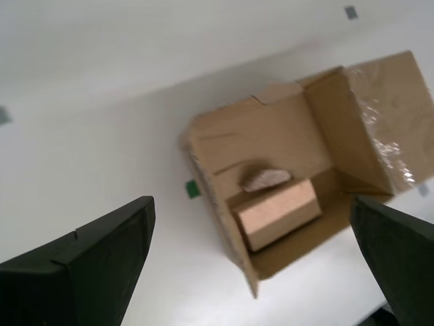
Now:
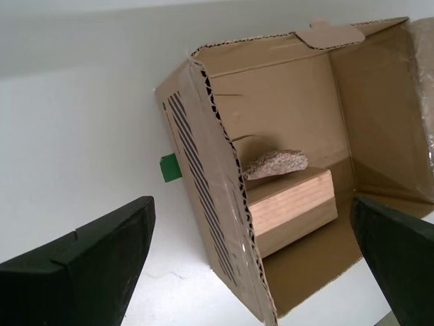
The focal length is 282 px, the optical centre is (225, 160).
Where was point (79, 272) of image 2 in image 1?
on the gripper
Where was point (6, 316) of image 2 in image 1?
on the gripper
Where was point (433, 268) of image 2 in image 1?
on the gripper
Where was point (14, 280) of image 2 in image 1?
on the gripper
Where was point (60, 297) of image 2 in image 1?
on the gripper
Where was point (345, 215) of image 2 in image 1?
[328, 211]
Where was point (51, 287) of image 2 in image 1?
on the gripper
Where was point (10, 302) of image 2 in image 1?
on the gripper
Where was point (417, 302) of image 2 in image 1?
on the gripper
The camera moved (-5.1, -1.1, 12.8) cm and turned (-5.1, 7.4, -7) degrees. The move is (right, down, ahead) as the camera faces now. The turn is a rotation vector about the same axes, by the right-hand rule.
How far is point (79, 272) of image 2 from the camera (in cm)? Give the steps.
In image 1: it moves with the camera, so can't triangulate
Depth ≈ 6.1 cm
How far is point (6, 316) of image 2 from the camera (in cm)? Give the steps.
In image 1: it moves with the camera, so can't triangulate
Depth ≈ 4.4 cm
